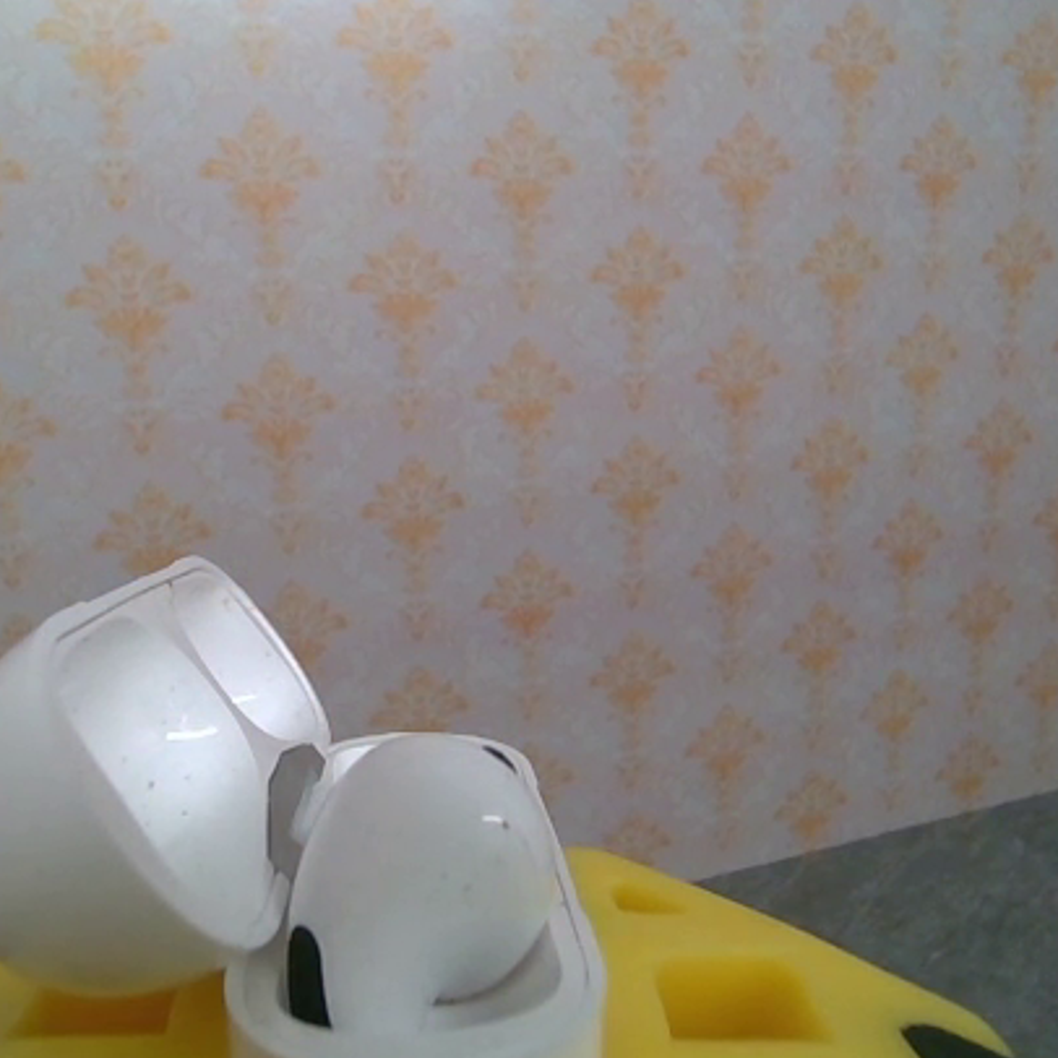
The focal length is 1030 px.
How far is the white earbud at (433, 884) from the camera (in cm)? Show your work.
Real span ~ 1.7 cm
Opposite edges: (295, 884), (556, 884)
Apparent span = 556 - 295 = 261 px
Depth = focal length * real span / apparent span = 1030 * 1.7 / 261 = 6.7 cm
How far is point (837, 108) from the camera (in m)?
0.609
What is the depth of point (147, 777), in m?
0.059
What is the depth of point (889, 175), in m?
0.631
